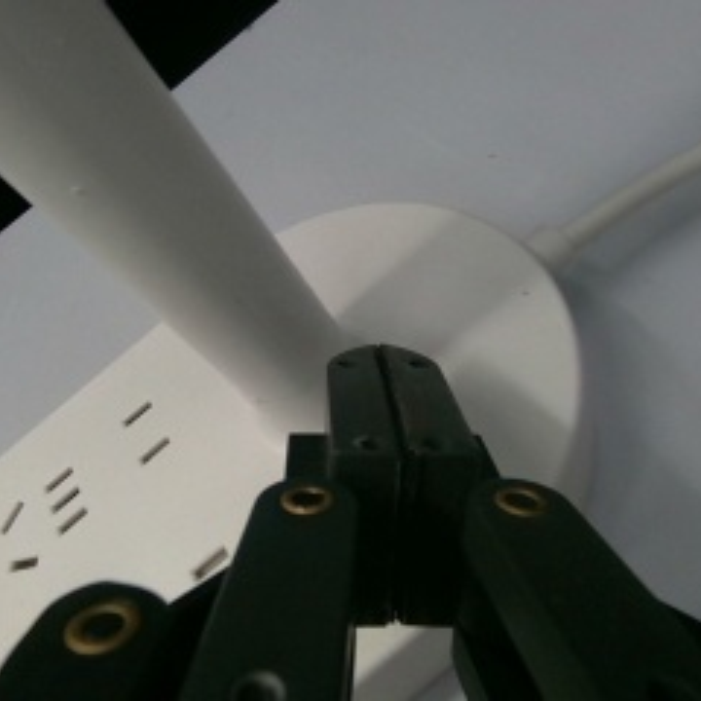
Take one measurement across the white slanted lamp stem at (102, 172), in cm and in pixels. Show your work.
Physical span ≈ 2.0 cm
Edge pixels: (57, 221), (171, 99)
Apparent span = √((171 − 57)² + (221 − 99)²) = 167 px
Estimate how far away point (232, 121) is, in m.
0.264
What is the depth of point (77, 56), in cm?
6.5
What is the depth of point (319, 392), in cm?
10.1
